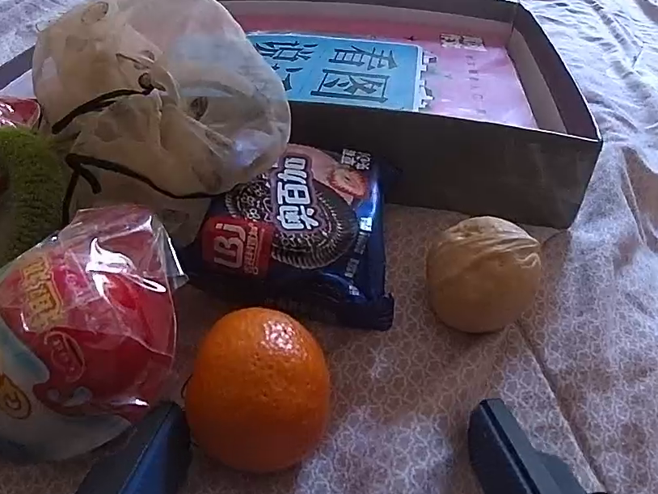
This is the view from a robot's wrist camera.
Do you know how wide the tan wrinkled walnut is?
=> 0.032 meters.
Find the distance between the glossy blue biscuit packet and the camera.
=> 0.135 meters.
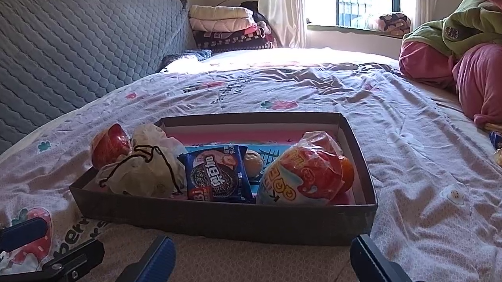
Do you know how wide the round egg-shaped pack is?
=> 0.053 meters.
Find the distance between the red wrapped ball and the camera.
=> 0.223 meters.
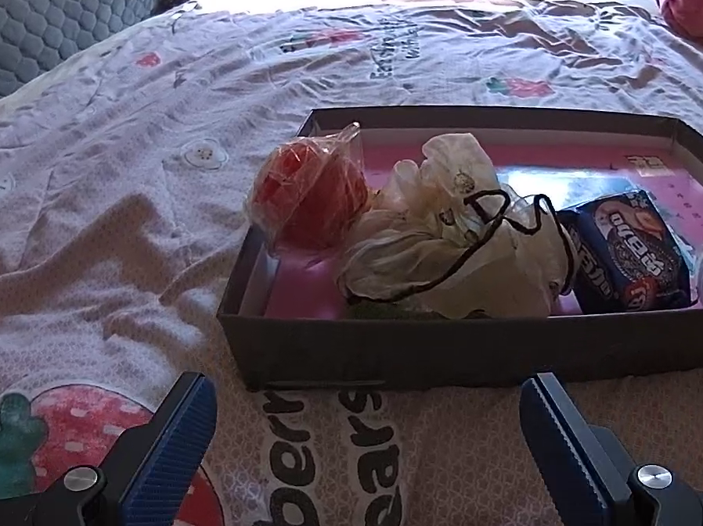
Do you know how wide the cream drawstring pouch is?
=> 0.083 meters.
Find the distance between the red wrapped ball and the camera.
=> 0.181 meters.
